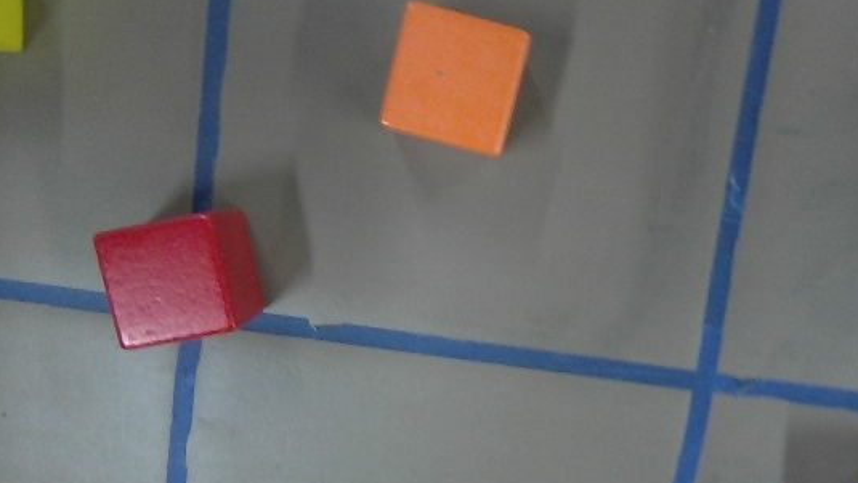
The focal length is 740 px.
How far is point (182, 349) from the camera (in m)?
0.353
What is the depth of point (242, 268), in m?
0.323
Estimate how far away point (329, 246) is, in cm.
34.6
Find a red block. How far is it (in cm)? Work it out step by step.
Location: (178, 276)
Edge pixels: (107, 293), (255, 264)
Size in the image = sqrt((255 - 107)^2 + (293 - 264)^2) = 151 px
Physical size: about 6.2 cm
Depth = focal length * physical size / size in the image = 740 * 6.2 / 151 = 30.4 cm
